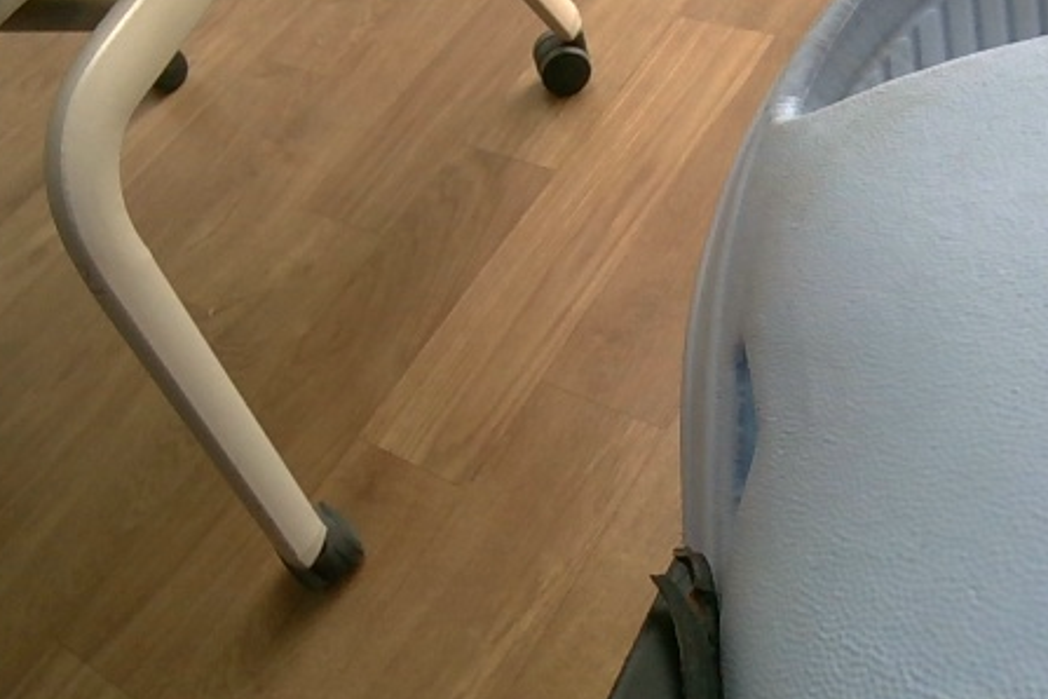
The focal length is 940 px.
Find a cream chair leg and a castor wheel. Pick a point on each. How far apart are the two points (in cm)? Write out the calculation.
Cream chair leg: pixel (153, 17), depth ~ 42.3 cm
Castor wheel: pixel (563, 62), depth ~ 82.6 cm
Gap in the image plane ~ 19.4 cm
Depth gap = 82.6 - 42.3 = 40.3 cm
Total distance = sqrt(gap in the image plane**2 + depth gap**2) = sqrt(19.4**2 + 40.3**2) = 44.7 cm
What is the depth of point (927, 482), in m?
0.066
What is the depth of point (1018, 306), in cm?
6.9
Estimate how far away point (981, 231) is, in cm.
7.5
